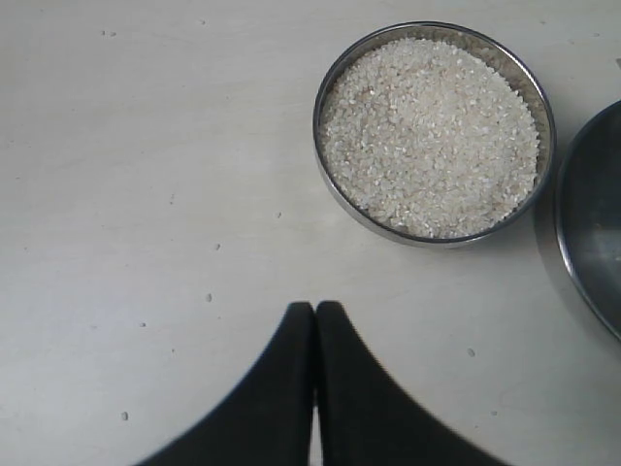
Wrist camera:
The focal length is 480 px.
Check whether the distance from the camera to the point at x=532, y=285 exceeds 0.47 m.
no
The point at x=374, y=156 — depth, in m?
0.279 m
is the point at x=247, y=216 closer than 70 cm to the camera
yes
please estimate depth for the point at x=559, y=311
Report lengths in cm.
30.9 cm
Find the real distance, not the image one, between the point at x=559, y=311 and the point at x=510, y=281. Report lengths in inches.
1.4 in
